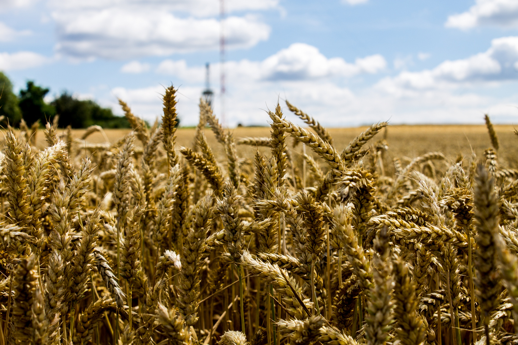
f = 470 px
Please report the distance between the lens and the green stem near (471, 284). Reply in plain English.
As far as I can tell, the green stem near (471, 284) is 30.0 inches from the camera.
